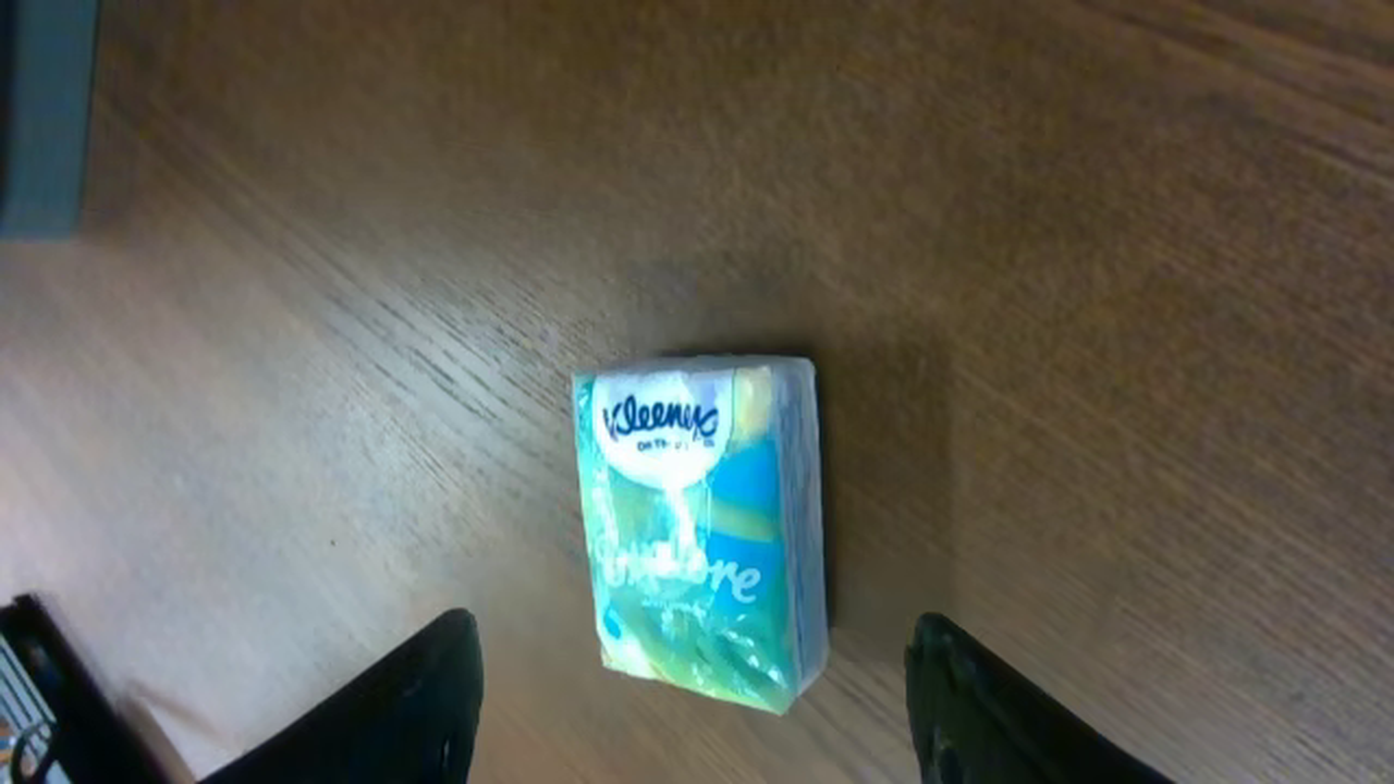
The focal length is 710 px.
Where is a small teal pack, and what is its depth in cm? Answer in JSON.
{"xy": [693, 425], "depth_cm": 14.4}
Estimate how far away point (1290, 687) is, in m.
0.126
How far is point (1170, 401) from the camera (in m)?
0.129
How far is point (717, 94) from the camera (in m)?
0.165
